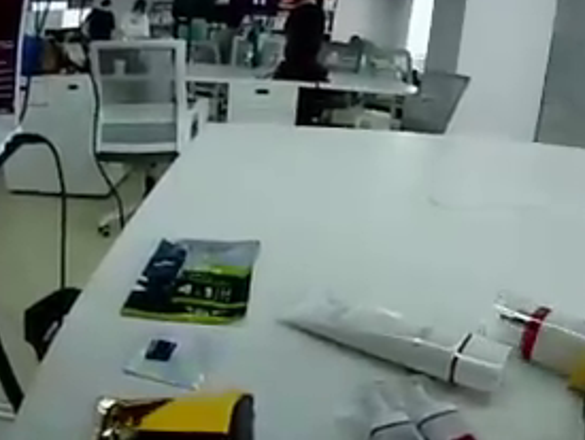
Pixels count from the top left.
how far away is the spot at (x=398, y=277) from the camera in this shot
Give it in m. -> 0.46 metres
how far away is the spot at (x=381, y=247) from the camera in this shot
Give it in m. -> 0.53 metres
how far away is the spot at (x=505, y=45) from the camera in this shot
Give it in m. -> 2.74 metres
how far away is the spot at (x=307, y=18) from the camera in this shot
Give it in m. -> 4.00 metres
